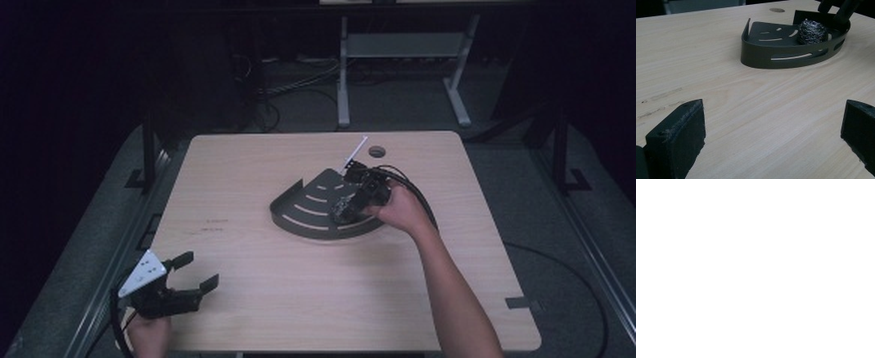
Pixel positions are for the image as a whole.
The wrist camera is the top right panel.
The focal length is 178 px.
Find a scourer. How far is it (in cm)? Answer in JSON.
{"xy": [813, 31], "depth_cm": 35.7}
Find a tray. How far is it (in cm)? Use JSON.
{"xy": [764, 57], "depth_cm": 28.5}
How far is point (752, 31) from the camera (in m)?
0.408
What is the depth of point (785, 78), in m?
0.281
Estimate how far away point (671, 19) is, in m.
0.430
